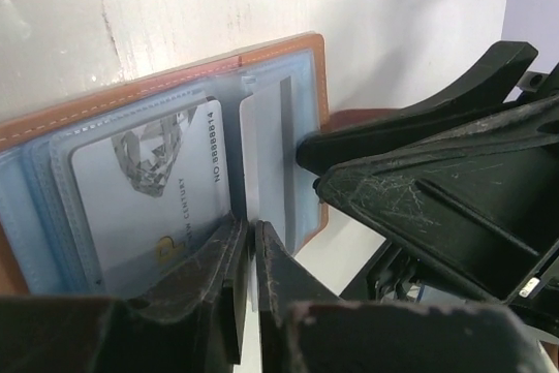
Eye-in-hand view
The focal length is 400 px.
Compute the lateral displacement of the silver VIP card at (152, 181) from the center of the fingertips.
left: 1.1 inches

